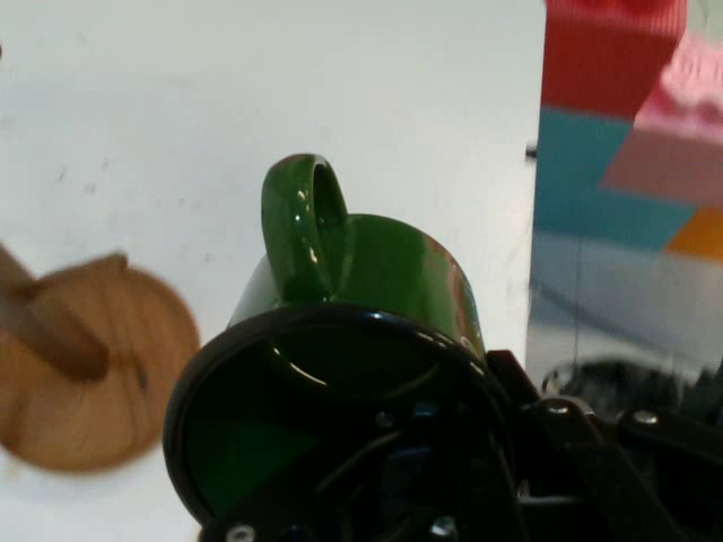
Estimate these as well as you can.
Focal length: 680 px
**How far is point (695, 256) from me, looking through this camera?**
141.1 centimetres

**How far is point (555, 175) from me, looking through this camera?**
117.4 centimetres

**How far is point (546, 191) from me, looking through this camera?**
123.2 centimetres

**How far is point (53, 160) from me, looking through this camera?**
53.8 centimetres

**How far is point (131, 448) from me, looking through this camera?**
44.2 centimetres

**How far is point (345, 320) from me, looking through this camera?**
13.4 centimetres

